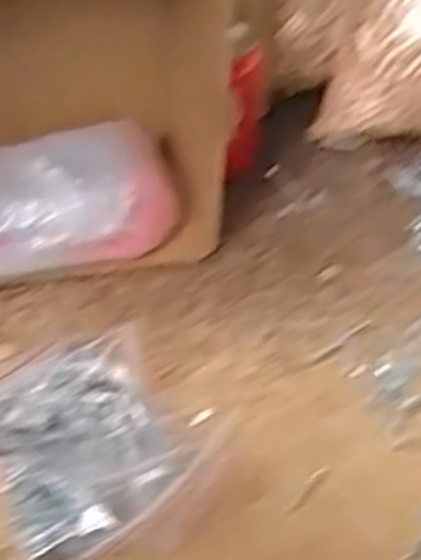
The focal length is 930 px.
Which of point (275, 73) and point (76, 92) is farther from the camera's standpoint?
point (275, 73)

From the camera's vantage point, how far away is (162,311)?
2.132ft

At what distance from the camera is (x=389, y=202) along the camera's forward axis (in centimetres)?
75.1

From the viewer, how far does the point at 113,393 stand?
540 mm

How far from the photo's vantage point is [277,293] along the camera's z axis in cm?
66.5

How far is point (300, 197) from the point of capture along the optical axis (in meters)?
0.761

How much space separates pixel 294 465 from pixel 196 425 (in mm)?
61

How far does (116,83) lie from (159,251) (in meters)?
0.153

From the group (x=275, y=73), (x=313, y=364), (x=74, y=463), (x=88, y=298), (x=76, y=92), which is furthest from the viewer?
(x=275, y=73)

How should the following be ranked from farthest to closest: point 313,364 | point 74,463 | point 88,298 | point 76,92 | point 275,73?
1. point 275,73
2. point 76,92
3. point 88,298
4. point 313,364
5. point 74,463

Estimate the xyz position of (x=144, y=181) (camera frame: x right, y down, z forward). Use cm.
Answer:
(-4.8, -7.2, 67.7)

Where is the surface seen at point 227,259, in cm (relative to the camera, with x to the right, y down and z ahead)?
(1.2, -1.5, 69.5)

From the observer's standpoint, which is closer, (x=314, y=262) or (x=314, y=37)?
(x=314, y=262)

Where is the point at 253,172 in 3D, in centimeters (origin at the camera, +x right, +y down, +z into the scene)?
(3.4, -8.9, 77.9)

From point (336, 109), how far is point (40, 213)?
12.25 inches

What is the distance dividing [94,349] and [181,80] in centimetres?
27.4

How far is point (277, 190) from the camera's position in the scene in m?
0.771

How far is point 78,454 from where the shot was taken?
506 mm

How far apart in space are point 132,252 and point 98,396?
0.543ft

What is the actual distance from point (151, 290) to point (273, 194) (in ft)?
0.512

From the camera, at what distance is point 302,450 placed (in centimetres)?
55.2

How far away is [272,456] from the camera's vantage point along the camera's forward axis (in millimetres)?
548

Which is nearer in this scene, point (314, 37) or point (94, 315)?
point (94, 315)
